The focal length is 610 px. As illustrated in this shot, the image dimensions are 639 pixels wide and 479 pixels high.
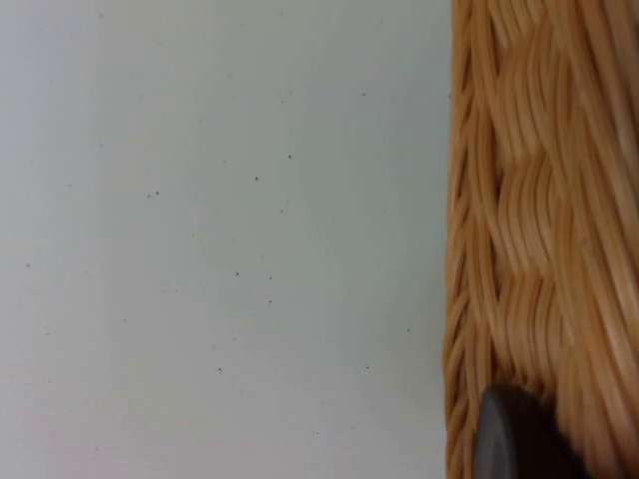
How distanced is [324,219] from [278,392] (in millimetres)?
63

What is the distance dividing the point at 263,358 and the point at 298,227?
47 millimetres

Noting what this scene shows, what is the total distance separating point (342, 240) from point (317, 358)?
0.141ft

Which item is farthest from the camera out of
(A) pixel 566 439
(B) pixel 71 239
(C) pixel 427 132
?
(C) pixel 427 132

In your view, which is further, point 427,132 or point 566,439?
point 427,132

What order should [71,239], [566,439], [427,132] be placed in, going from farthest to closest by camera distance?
[427,132]
[71,239]
[566,439]

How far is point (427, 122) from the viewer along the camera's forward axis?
0.234 metres

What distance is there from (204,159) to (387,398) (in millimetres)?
108

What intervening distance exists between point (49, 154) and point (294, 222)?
0.080m

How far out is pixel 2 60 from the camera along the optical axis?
7.09 inches

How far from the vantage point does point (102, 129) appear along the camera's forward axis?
0.190 m

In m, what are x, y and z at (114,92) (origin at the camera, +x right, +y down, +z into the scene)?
(-0.065, -0.049, 0.192)

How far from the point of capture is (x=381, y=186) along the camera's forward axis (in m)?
0.228

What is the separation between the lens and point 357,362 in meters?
0.222

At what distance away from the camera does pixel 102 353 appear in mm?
188

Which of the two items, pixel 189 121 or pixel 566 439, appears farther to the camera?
pixel 189 121

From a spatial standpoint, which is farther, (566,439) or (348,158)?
(348,158)

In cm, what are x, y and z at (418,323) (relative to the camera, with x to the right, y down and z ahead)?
(3.6, 2.8, 23.0)

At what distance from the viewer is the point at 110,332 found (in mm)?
189

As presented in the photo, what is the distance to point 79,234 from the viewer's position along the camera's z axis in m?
0.186

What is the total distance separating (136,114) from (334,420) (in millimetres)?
123

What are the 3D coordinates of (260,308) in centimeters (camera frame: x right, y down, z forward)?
(-2.2, 2.0, 20.8)

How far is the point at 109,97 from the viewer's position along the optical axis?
0.191m
